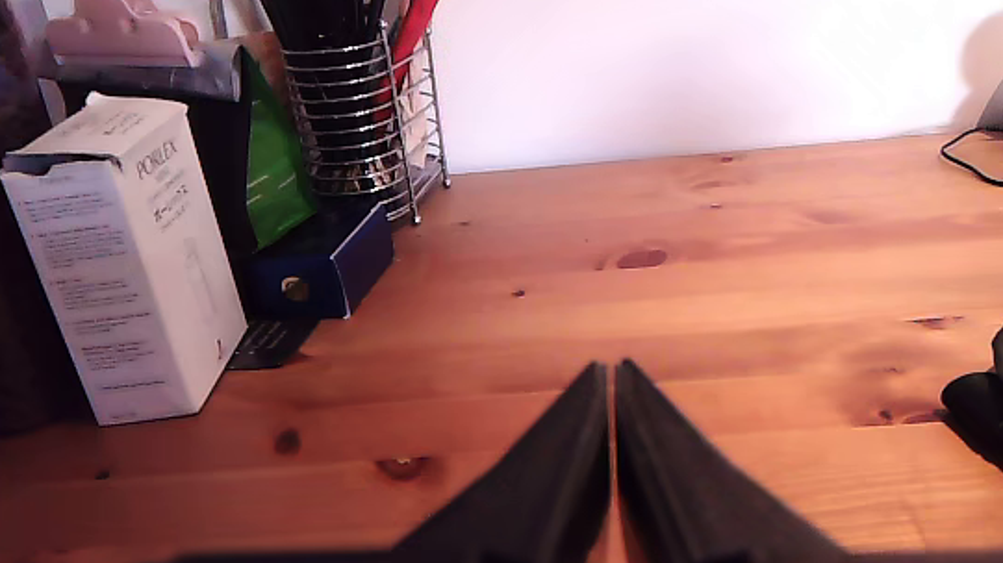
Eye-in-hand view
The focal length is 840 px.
Query: The white carton — real length in centimeters?
Result: 16.9
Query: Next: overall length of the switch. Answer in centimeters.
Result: not found
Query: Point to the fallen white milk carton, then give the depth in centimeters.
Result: no fallen white milk carton in this image
